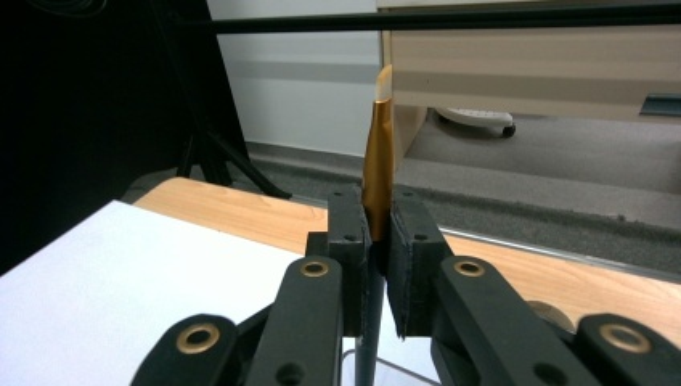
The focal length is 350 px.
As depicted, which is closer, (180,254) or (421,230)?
(421,230)

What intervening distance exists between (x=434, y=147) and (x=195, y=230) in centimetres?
147.3

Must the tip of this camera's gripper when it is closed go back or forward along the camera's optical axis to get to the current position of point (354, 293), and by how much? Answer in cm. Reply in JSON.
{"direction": "back", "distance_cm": 3.2}

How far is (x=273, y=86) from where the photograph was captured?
1504 mm

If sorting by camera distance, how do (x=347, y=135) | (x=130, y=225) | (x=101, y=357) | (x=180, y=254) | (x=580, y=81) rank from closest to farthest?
1. (x=101, y=357)
2. (x=180, y=254)
3. (x=130, y=225)
4. (x=580, y=81)
5. (x=347, y=135)

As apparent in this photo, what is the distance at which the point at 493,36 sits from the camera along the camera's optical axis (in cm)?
111.3

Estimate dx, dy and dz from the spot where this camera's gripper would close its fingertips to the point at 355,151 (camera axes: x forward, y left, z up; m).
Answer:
(1.428, -0.061, 0.185)

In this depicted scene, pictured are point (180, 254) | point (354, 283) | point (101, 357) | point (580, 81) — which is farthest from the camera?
point (580, 81)

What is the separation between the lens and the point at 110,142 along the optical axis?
1.242 metres

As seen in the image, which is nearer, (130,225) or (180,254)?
(180,254)

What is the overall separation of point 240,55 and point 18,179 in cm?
88.5

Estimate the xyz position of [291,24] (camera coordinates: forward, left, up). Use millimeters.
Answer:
(979, 136, 471)

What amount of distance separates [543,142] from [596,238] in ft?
2.071

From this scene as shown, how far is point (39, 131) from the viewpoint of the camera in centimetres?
104.9

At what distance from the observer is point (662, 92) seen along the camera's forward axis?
1.013m

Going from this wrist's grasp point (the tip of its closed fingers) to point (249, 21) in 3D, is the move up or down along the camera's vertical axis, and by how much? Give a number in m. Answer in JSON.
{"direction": "up", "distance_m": 0.517}

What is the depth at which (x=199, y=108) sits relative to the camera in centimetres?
141.6

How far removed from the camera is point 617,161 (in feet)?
4.778

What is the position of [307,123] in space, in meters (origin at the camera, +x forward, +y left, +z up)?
(1.552, 0.143, 0.308)

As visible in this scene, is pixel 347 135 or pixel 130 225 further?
pixel 347 135

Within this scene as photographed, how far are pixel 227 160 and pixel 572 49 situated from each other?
1403mm

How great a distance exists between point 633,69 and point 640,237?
1.758 ft

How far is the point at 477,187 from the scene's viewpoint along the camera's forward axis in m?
1.435

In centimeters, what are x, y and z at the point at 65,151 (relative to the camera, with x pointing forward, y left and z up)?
(112.0, 88.8, 13.1)

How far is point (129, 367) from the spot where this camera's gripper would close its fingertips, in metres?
0.292

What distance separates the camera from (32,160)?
1.047 metres

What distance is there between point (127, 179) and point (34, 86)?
0.425 metres
